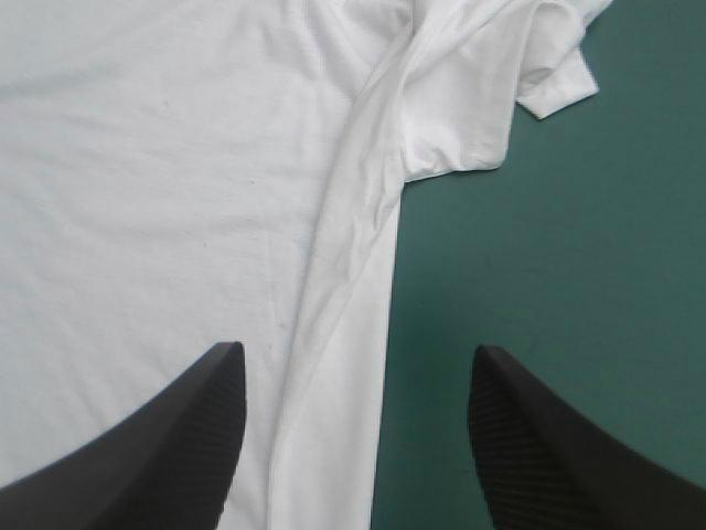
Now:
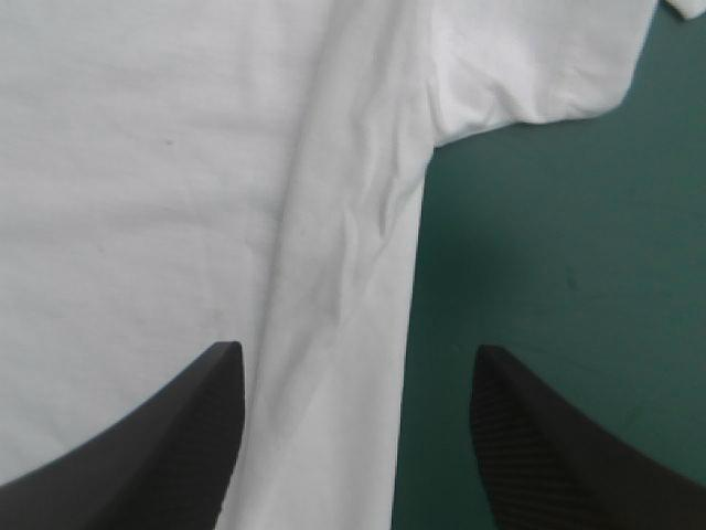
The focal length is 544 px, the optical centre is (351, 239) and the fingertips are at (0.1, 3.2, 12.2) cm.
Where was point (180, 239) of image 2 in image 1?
[254, 238]
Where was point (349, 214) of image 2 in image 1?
[356, 218]
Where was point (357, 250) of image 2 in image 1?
[361, 238]
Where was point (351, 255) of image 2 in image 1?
[357, 242]
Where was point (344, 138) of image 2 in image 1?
[354, 174]
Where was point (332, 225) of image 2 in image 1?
[346, 225]
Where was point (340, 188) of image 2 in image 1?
[351, 203]
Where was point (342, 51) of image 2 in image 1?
[354, 130]
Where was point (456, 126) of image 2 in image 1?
[416, 170]
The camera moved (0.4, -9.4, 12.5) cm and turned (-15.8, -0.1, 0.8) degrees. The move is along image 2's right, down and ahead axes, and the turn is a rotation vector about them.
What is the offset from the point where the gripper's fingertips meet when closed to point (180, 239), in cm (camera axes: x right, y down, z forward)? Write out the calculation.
Match in image 1: (254, 238)
Lens distortion: small
Without the rotation = (254, 238) rotated by (15.8, 0.1, -0.8) degrees = (250, 85)
Parallax in y = 85 − 239 = -154 px
Pixels from centre = 85 − 239 = -154 px
Depth = (focal length × move down − pixels from centre × move ahead) / parallax = (544 × (-9.4) − (-154) × 12.5) / (-154) = (-5113.6 − (-1925)) / (-154) = -3188.6 / (-154) = 20.7 cm
Right of the camera = (x − centre x) × depth / focal length = (180 − 351) × 20.7 / 544 = -6.5 cm
Down from the camera = (y − centre y) × depth / focal length = (239 − 239) × 20.7 / 544 = 0.0 cm
Offset = (right, down, depth) − fingertips = (-6.5, 0.0, 20.7) − (0.1, 3.2, 12.2) = (-6.6, -3.2, 8.5) cm
Between the fingers? no
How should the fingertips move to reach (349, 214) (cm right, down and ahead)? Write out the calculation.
Match in image 1: (356, 218)
Lens distortion: small
Without the rotation = (356, 218) rotated by (15.8, 0.1, -0.8) degrees = (356, 62)
Parallax in y = 62 − 214 = -152 px
Pixels from centre = 62 − 239 = -177 px
Depth = (focal length × move down − pixels from centre × move ahead) / parallax = (544 × (-9.4) − (-177) × 12.5) / (-152) = (-5113.6 − (-2212.5)) / (-152) = -2901.1 / (-152) = 19.1 cm
Right of the camera = (x − centre x) × depth / focal length = (349 − 351) × 19.1 / 544 = -0.1 cm
Down from the camera = (y − centre y) × depth / focal length = (214 − 239) × 19.1 / 544 = -0.9 cm
Offset = (right, down, depth) − fingertips = (-0.1, -0.9, 19.1) − (0.1, 3.2, 12.2) = (-0.2, -4.1, 6.9) cm
Between the fingers? no
